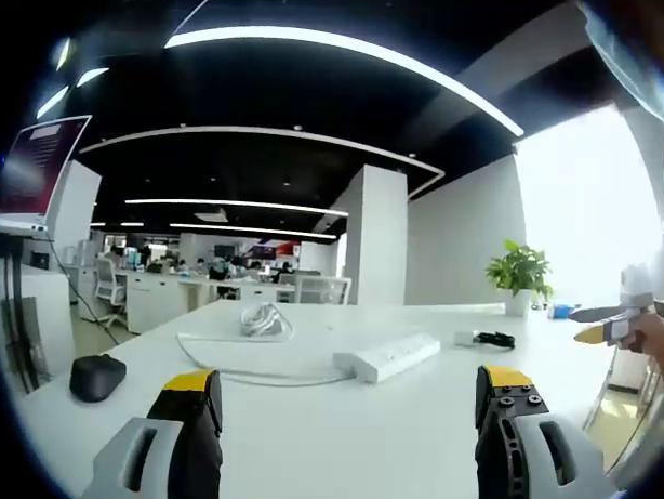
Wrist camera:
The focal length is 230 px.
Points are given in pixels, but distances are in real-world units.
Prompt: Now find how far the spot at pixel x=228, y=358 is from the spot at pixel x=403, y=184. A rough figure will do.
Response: 340 cm

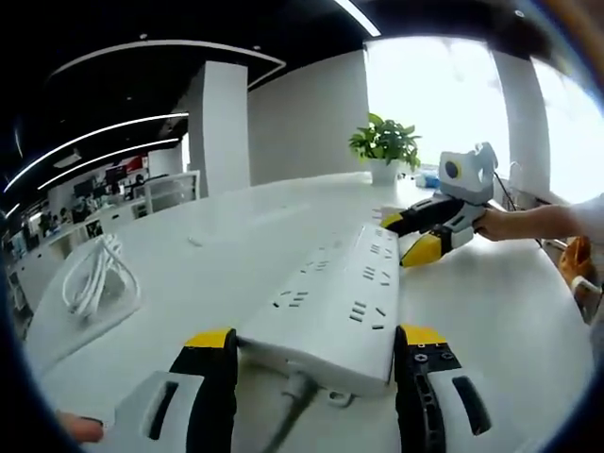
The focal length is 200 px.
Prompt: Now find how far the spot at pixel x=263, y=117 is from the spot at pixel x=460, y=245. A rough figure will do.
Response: 371 cm

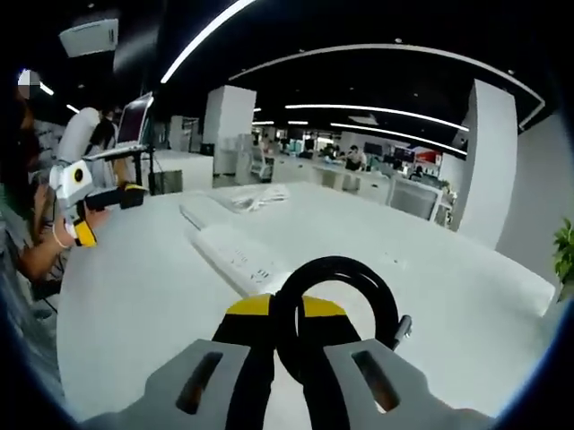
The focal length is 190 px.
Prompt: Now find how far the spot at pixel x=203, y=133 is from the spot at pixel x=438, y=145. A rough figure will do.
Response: 678 cm

